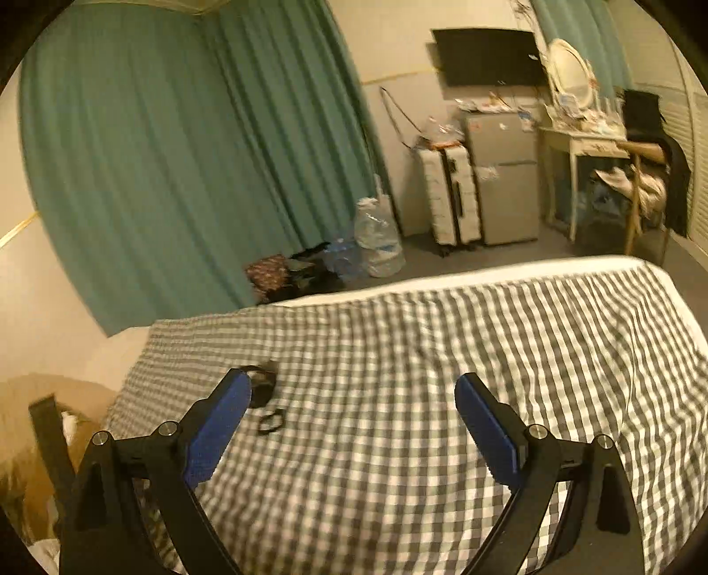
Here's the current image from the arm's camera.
Operator: Pixel 495,430 is how far from the camera in metres? Return JSON.
Robot: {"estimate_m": 0.07}
Operator: Report the depth value at pixel 527,191. [metres] Return JSON.
Robot: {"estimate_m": 1.22}
Operator: What is the depth value of pixel 253,465 in metres? Return JSON.
Robot: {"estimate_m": 0.25}
Operator: What depth does the camera see pixel 523,174 at in metres? Return JSON.
Robot: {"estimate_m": 1.17}
Operator: Pixel 354,116 — depth in metres? Return JSON.
Robot: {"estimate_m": 1.53}
